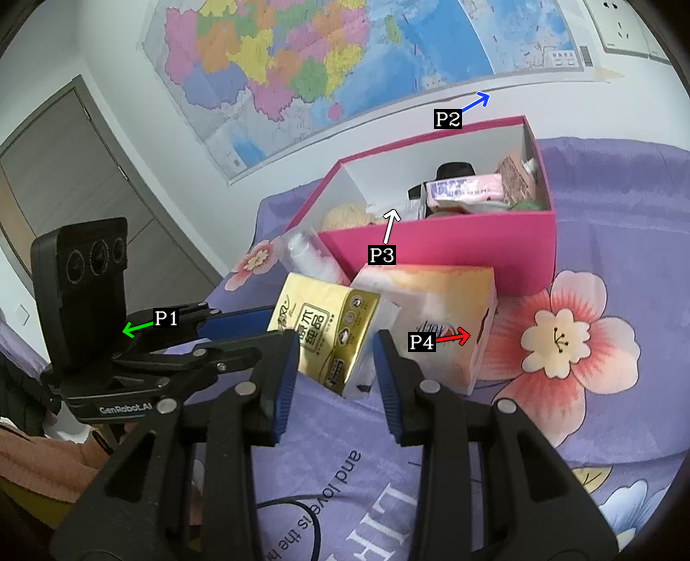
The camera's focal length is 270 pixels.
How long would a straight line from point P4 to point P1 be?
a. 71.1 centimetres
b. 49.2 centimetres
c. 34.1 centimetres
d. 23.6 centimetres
d
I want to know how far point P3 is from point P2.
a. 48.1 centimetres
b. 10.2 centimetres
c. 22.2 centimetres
c
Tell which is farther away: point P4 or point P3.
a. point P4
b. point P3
b
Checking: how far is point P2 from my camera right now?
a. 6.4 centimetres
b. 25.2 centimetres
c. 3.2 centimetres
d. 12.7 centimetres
b
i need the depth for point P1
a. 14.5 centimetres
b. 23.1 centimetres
a
